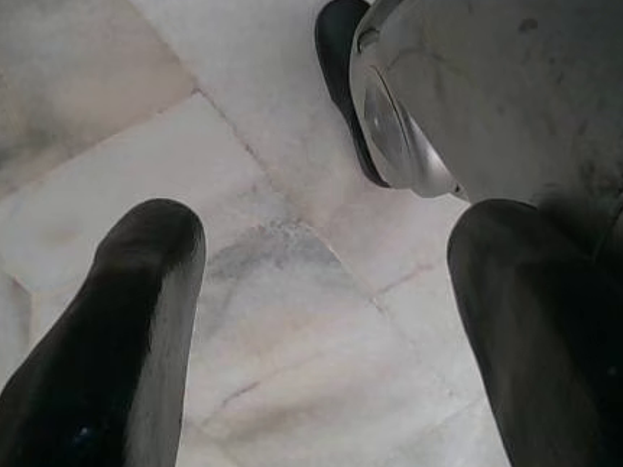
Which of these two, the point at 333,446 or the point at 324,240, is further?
the point at 333,446

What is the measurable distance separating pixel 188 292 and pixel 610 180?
6.6 cm

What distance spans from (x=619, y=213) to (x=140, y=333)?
0.221 ft

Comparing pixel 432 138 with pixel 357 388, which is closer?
pixel 432 138

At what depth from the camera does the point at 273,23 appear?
547mm

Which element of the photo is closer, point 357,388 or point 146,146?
point 146,146

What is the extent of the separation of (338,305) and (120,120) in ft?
1.008

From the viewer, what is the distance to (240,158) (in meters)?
0.592

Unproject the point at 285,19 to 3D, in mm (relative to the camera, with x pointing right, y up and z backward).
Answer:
(-25, 204, -546)

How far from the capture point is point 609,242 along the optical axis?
8.7cm

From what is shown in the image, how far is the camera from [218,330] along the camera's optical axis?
662 mm

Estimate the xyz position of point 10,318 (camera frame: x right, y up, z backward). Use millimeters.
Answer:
(-341, -97, -645)

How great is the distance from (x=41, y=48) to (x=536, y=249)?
0.578m

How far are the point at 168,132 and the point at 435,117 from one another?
0.464 metres

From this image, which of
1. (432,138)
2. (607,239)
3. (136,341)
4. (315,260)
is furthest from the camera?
(315,260)

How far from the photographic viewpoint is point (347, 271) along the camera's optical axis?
0.641 m

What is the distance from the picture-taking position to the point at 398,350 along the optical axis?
0.680 m

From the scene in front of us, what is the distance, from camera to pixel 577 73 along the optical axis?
0.094 m

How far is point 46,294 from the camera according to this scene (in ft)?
2.084

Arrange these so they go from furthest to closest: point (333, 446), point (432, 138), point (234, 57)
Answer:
1. point (333, 446)
2. point (234, 57)
3. point (432, 138)

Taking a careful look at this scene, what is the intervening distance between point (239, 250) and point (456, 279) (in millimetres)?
535

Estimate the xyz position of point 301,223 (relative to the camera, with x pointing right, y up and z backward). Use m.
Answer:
(-0.011, 0.010, -0.619)

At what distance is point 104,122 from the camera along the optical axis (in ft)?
1.873
